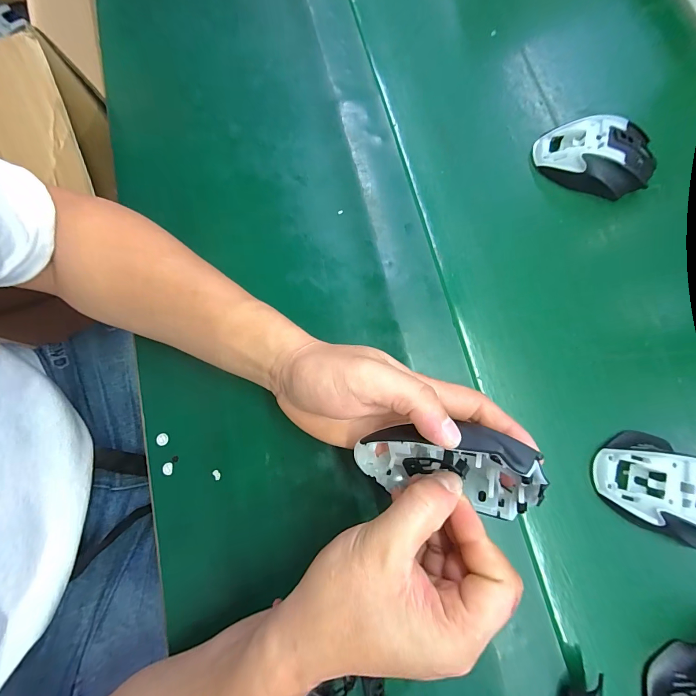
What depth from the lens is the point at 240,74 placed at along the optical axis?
39.3cm

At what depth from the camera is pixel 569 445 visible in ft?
0.997

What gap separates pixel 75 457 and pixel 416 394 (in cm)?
33.5

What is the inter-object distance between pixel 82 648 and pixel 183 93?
58.1 cm

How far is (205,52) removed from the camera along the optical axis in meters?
0.401

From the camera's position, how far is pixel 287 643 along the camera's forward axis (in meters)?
0.191

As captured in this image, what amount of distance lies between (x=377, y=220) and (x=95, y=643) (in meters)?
0.495

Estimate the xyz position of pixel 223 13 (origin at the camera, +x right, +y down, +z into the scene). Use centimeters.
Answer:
(-15.0, -40.1, 41.5)

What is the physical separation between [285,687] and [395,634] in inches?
2.83

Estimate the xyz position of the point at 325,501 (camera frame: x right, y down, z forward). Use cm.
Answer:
(-1.9, 13.0, 29.4)

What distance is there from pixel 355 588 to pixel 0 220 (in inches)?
12.53

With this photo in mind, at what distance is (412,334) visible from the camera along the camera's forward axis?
0.328 m

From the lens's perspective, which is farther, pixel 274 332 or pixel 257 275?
pixel 257 275

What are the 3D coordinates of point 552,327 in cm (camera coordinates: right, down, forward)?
(19.9, -2.0, 33.6)

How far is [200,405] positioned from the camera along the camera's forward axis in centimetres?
31.5

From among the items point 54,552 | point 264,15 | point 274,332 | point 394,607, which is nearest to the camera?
point 394,607

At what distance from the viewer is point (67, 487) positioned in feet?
1.043

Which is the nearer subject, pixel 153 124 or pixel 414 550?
pixel 414 550

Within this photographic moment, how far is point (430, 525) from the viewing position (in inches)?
7.55

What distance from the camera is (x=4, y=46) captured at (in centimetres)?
31.3

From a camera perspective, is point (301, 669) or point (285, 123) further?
point (285, 123)

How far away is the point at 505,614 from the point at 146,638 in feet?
1.160

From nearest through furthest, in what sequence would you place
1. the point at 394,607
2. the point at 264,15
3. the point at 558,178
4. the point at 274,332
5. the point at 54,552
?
the point at 394,607
the point at 274,332
the point at 54,552
the point at 558,178
the point at 264,15
